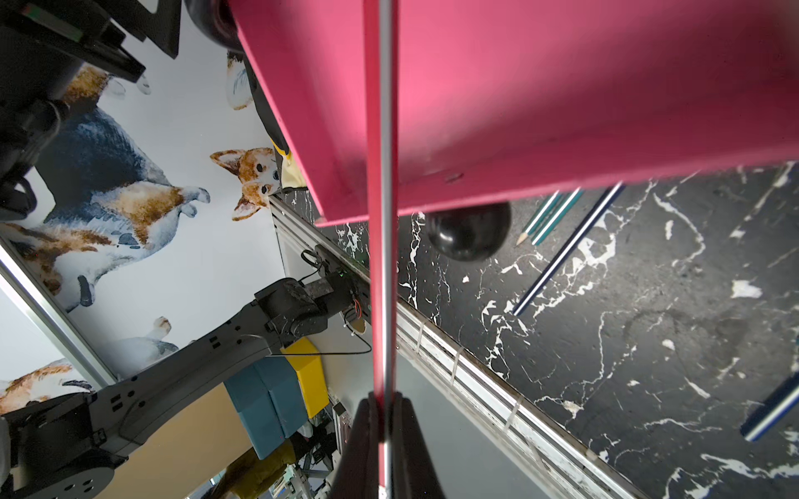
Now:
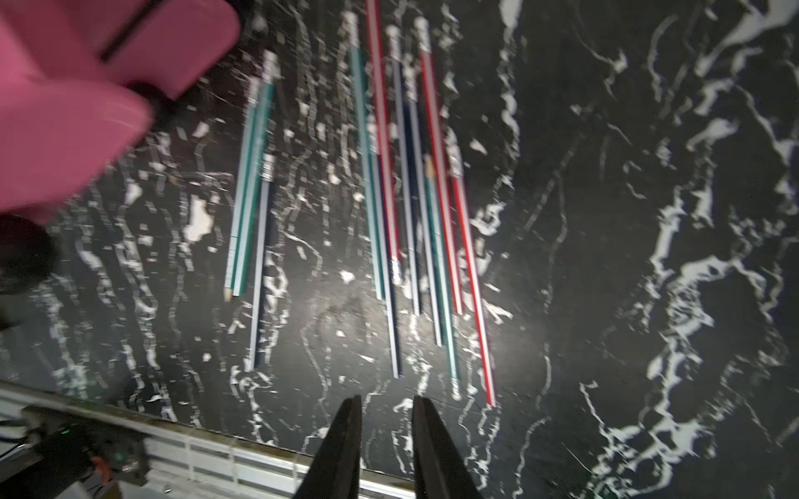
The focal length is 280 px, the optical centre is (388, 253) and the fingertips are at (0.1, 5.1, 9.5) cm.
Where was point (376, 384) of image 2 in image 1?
[691, 418]
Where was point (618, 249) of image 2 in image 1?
out of view
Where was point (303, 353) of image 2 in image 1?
[591, 333]
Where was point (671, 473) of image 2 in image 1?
out of view
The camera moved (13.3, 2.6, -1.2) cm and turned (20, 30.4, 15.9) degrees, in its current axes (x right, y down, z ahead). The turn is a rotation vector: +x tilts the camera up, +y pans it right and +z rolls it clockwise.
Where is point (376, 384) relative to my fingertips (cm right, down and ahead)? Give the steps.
In image 1: (691, 418)
Lens distortion: small
With the camera's turn undone = (691, 418) rotated by (-20, -30.4, -15.9) degrees = (536, 421)
Parallax in x = 536 - 376 = 160 px
Pixels from centre = 536 - 388 = 148 px
Depth = (focal length * move right - pixels from centre * move ahead) / parallax = (280 * 13.3 - 148 * (-1.2)) / 160 = (3724 - (-177.6)) / 160 = 3901.6 / 160 = 24.4 cm
Right of the camera: about -1.0 cm
Down from the camera: about 10.6 cm
From the fingertips = (right, down, depth) - fingertips = (-1.0, 10.6, 24.4) - (0.1, 5.1, 9.5) = (-1.1, 5.5, 14.9) cm
Between the fingers? no
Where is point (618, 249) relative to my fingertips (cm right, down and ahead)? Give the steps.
In image 1: out of view, so can't triangulate
Depth: about 18.4 cm
Right of the camera = (x - centre x) * depth / focal length = (618 - 388) * 18.4 / 280 = 15.1 cm
Down from the camera = (y - centre y) * depth / focal length = (249 - 253) * 18.4 / 280 = -0.3 cm
From the fingertips = (right, down, depth) - fingertips = (15.1, -0.3, 18.4) - (0.1, 5.1, 9.5) = (15.0, -5.4, 8.9) cm
Between the fingers? no
